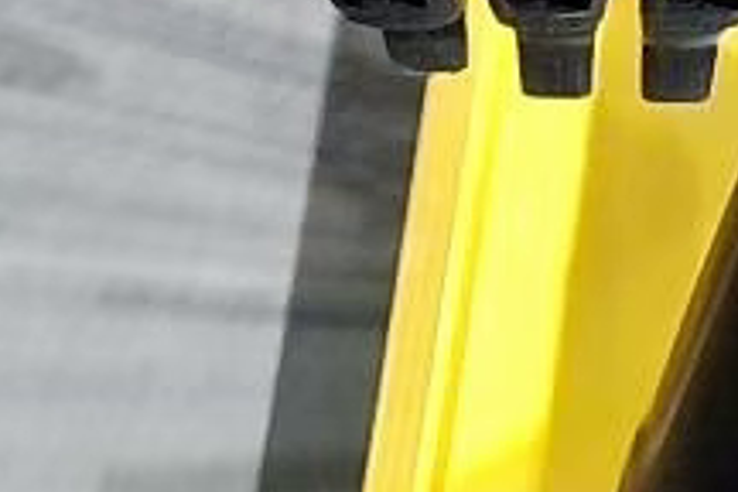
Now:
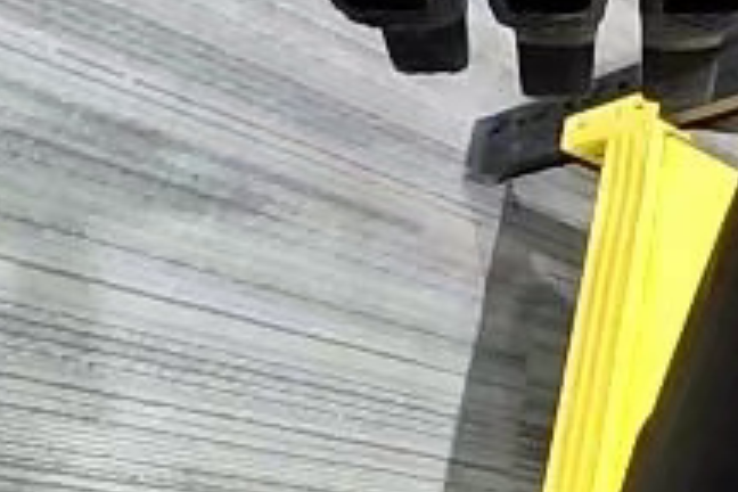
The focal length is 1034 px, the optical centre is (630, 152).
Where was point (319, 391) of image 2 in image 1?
out of view
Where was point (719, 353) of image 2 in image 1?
on the gripper
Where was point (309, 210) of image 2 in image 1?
out of view
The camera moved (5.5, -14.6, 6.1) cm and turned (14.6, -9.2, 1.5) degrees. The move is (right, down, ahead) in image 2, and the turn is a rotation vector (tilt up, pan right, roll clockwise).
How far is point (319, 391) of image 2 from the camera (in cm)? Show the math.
Match in image 1: out of view, so can't triangulate
Depth ≈ 65.7 cm
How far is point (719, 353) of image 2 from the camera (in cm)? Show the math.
Match in image 1: it moves with the camera, so can't triangulate
Depth ≈ 6.6 cm
